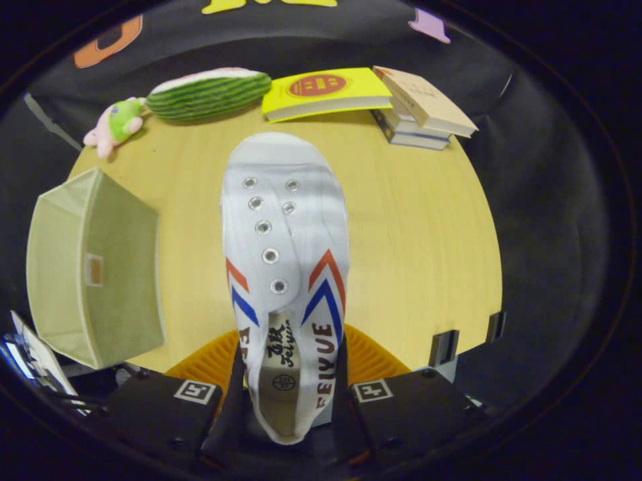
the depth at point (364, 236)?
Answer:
Roughly 16.0 cm
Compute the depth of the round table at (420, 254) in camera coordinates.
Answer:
Roughly 16.0 cm
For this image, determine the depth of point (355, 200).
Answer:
Roughly 17.1 cm
